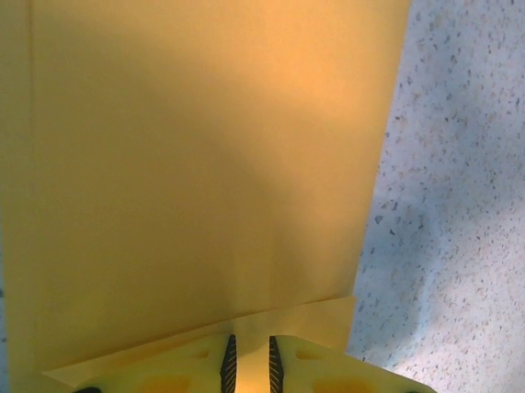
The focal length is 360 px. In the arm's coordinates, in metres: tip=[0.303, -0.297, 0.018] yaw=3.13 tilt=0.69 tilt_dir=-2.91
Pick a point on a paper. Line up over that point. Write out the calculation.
Paper: pixel (194, 165)
Spot straight below the gripper: (237, 338)
Error right in the image: about -0.011 m
Error up in the image: about 0.048 m
Image right, in the arm's axes = (cos(yaw), sin(yaw)) = (cos(3.13), sin(3.13)) = (-1.000, 0.012)
Image up, in the arm's axes = (-sin(yaw), cos(yaw)) = (-0.012, -1.000)
Move = error right * image right + error up * image up = -0.011 * (-1.000, 0.012) + 0.048 * (-0.012, -1.000) = (0.010, -0.048) m
Goal = tip + move = (0.303, -0.297) + (0.010, -0.048) = (0.313, -0.345) m
Length of the move = sqrt(0.010^2 + (-0.048)^2) = 0.049 m
Lined up before moving (within 0.02 m)? 0.049 >= 0.02, so no
